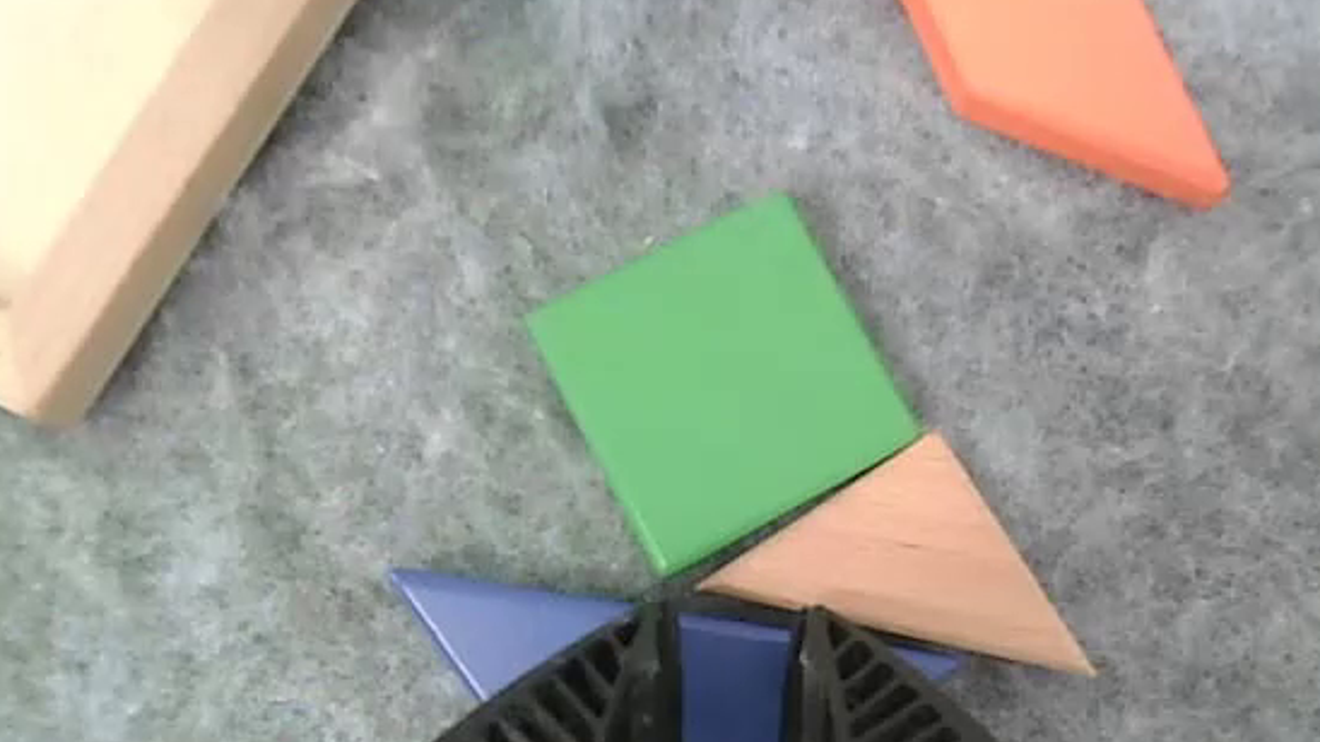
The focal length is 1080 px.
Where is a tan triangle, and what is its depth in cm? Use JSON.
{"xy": [897, 567], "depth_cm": 13.0}
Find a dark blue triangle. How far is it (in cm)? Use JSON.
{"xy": [504, 625], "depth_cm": 12.8}
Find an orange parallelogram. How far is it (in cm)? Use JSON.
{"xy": [1029, 22], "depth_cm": 13.8}
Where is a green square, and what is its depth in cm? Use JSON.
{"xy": [721, 372], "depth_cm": 13.1}
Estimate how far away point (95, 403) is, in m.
0.14
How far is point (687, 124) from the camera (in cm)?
14.3
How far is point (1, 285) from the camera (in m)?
0.14
